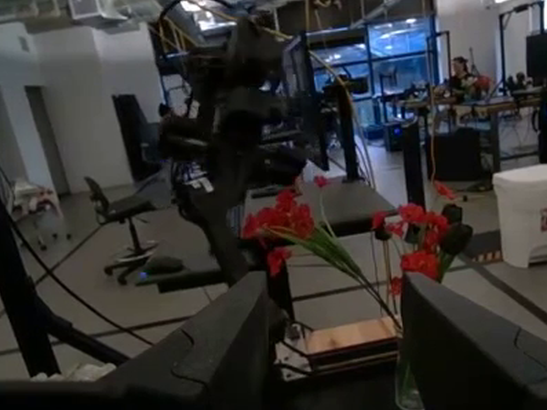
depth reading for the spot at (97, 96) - 606 cm
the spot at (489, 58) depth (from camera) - 577 cm
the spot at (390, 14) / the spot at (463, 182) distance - 247 cm
